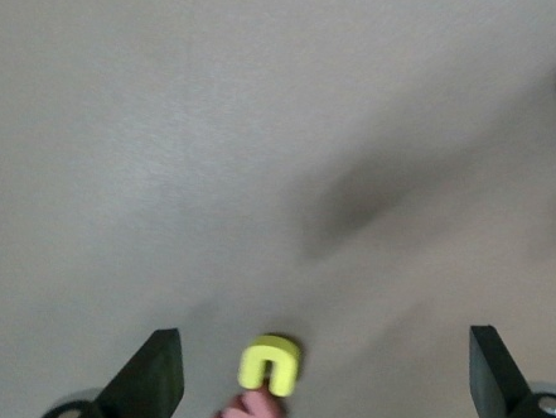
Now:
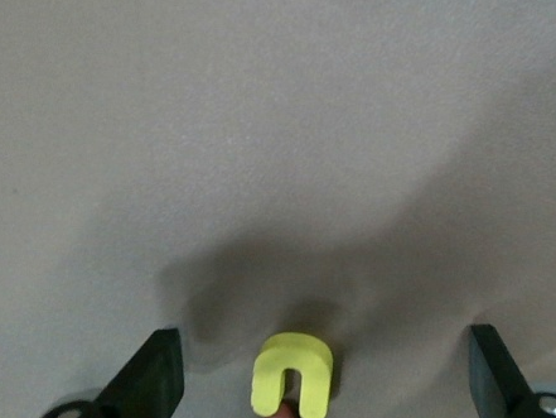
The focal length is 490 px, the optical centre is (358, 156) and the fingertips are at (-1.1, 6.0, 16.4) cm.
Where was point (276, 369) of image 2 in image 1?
[257, 359]
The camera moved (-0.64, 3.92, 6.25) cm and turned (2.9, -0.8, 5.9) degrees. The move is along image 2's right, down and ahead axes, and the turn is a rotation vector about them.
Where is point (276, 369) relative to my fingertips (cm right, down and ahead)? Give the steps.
Same point in image 1: (257, 359)
Lens distortion: small
With the camera's turn undone = (257, 359) rotated by (-2.9, 0.8, -5.9) degrees = (285, 397)
Shift in y = 397 − 369 = 28 px
Pixels from centre = 397 − 156 = 241 px
Depth = (focal length × move down − pixels from centre × move ahead) / shift = (490 × 3.92 − 241 × 6.25) / 28 = (1920.8 − 1506.25) / 28 = 414.55 / 28 = 14.8 cm
Right of the camera = (x − centre x) × depth / focal length = (276 − 358) × 14.8 / 490 = -2.5 cm
Down from the camera = (y − centre y) × depth / focal length = (369 − 156) × 14.8 / 490 = 6.4 cm
From the fingertips = (right, down, depth) − fingertips = (-2.5, 6.4, 14.8) − (-1.1, 6.0, 16.4) = (-1.4, 0.4, -1.6) cm
Would closing now pinch that exact spot? yes
